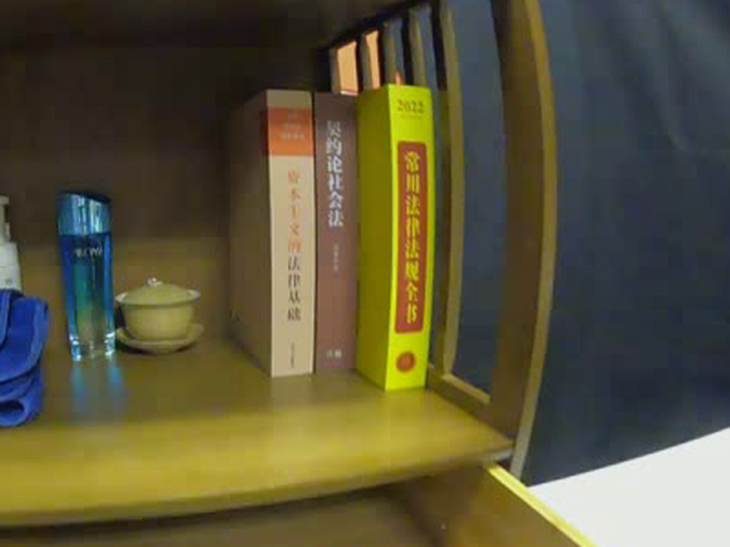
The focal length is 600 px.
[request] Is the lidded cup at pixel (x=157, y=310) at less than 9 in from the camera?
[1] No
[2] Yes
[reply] [1]
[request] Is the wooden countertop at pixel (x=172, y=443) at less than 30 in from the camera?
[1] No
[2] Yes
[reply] [2]
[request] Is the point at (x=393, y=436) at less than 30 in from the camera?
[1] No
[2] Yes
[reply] [2]
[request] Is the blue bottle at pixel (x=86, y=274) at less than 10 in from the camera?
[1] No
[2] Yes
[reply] [1]
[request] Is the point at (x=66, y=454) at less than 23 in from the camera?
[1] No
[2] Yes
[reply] [2]
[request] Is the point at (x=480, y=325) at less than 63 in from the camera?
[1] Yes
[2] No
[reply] [1]
